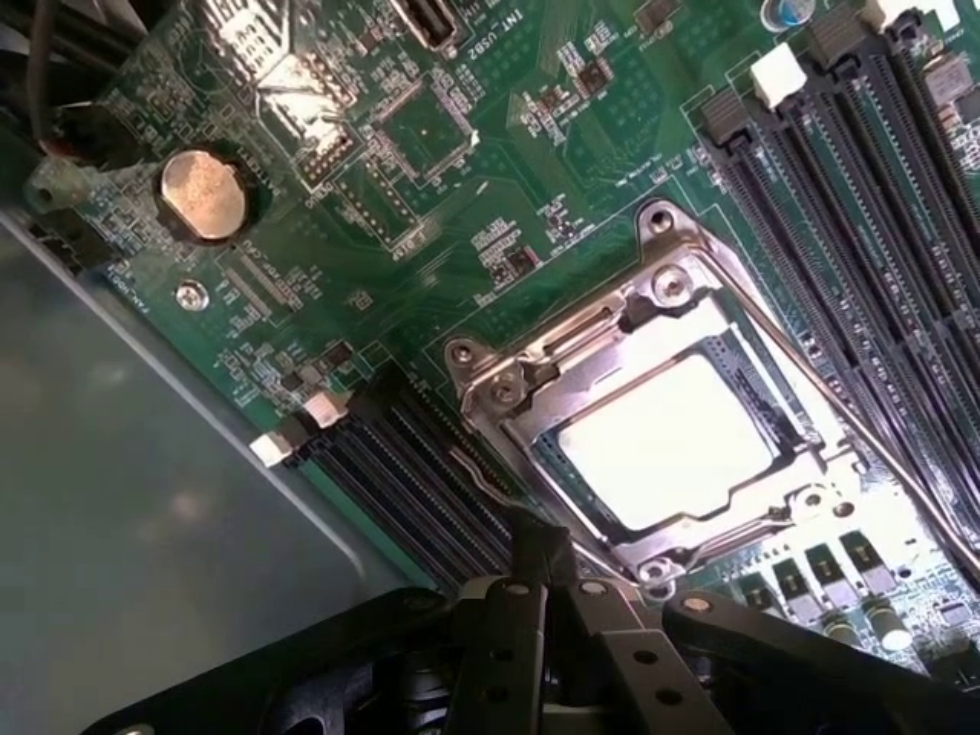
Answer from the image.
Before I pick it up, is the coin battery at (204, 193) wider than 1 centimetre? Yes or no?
Yes
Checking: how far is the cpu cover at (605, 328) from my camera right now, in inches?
5.4 inches
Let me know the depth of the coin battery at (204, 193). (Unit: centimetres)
13.4 centimetres
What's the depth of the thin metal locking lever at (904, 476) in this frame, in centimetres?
15.2 centimetres
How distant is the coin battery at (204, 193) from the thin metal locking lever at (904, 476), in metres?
0.183 metres
